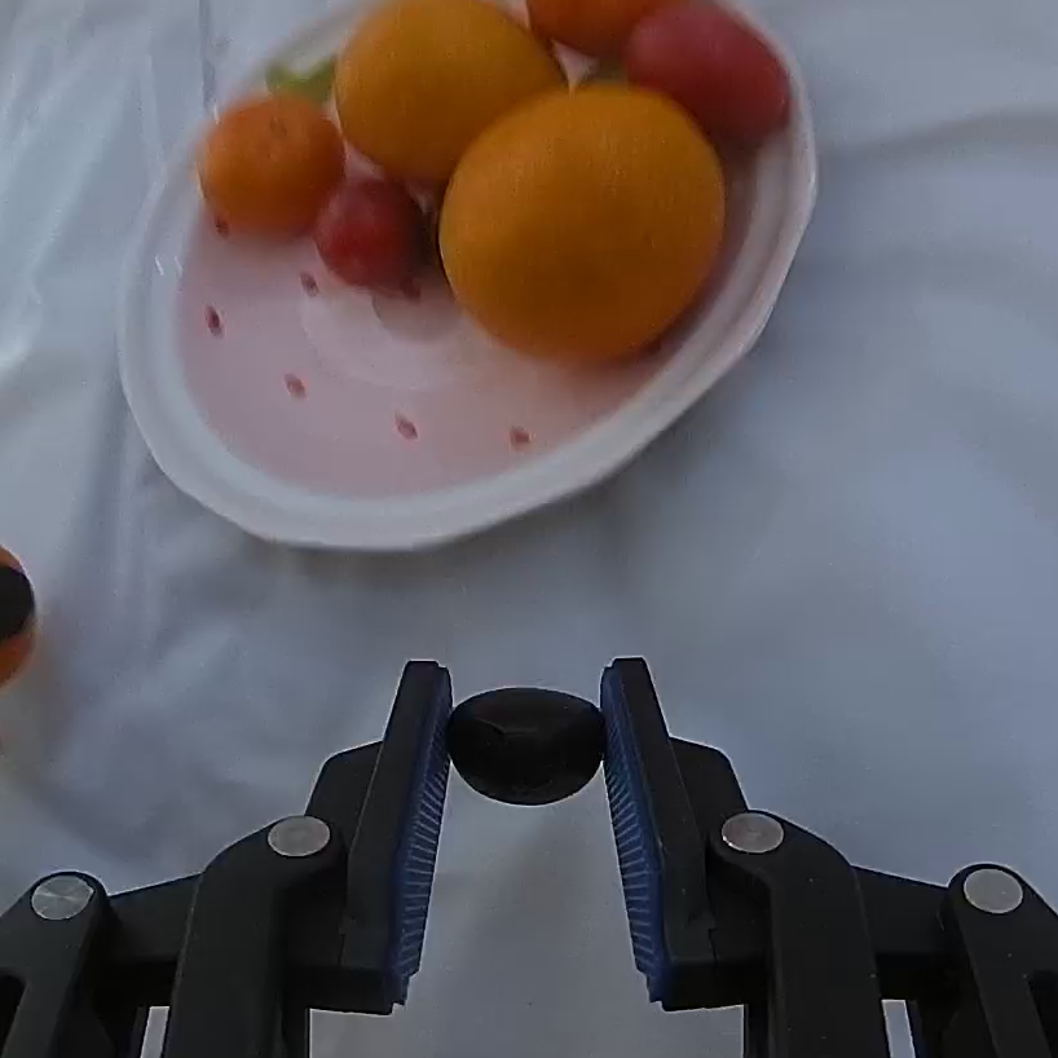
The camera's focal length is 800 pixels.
farther of the big orange @ <582, 216> and the pink plate:
The pink plate.
object width the big orange @ <582, 216>:
0.059 m.
